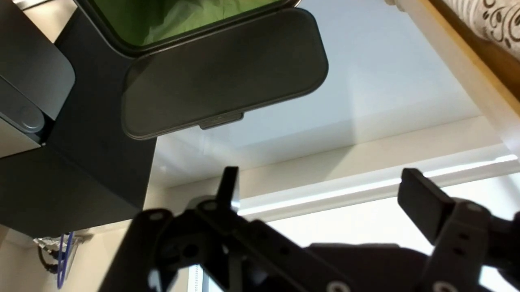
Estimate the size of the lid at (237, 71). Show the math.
Actual size: about 23.0 cm
Edge pixels: (122, 110), (322, 43)
Apparent size = sqrt((322 - 122)^2 + (110 - 43)^2) = 211 px
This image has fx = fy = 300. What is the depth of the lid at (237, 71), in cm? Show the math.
Distance from the camera = focal length * actual size / apparent size = 300 * 23.0 / 211 = 32.7 cm
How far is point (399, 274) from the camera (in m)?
0.084
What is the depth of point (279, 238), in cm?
9.0
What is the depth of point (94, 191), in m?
0.397
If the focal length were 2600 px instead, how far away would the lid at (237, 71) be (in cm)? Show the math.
Distance from the camera = focal length * actual size / apparent size = 2600 * 23.0 / 211 = 283.4 cm
